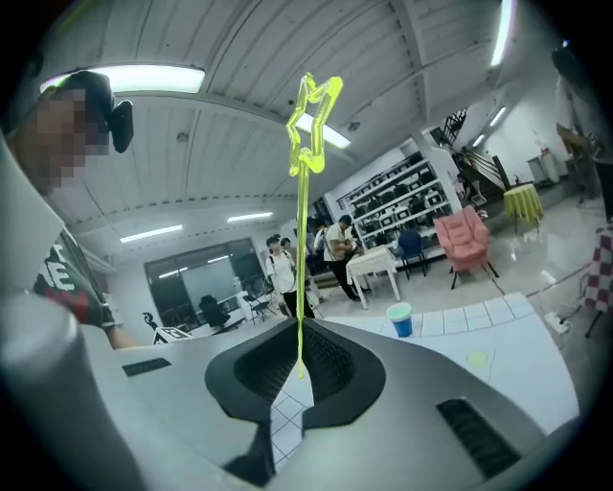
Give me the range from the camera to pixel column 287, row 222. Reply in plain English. Seen from the camera, pixel column 287, row 222 lies at a depth of 546.8 cm.
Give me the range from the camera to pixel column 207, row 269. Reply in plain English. Seen from the camera, pixel column 207, row 269 lies at a depth of 391.3 cm.
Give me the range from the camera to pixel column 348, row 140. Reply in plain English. Seen from the camera, pixel column 348, row 140 lies at a depth of 192.9 cm.
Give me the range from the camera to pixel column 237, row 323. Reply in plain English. Seen from the camera, pixel column 237, row 323 lies at a depth of 366.4 cm.
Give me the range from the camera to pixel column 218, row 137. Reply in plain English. Seen from the camera, pixel column 218, row 137 lies at a depth of 141.6 cm.
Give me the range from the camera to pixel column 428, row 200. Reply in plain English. Seen from the camera, pixel column 428, row 200 lies at a depth of 211.1 cm.
